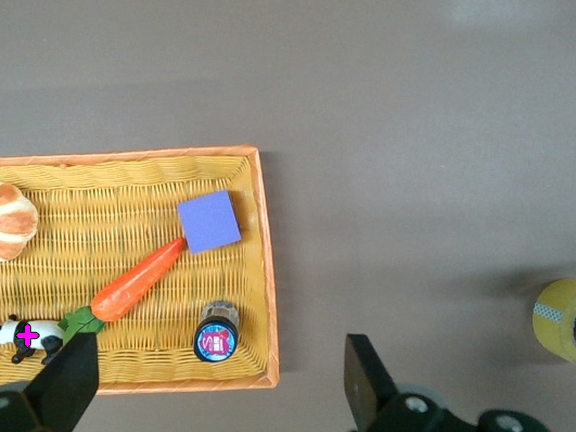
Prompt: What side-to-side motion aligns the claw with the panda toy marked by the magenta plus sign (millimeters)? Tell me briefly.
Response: Close to 260 mm left.

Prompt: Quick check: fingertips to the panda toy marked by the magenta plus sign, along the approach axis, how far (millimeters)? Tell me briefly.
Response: 336 mm along the approach axis.

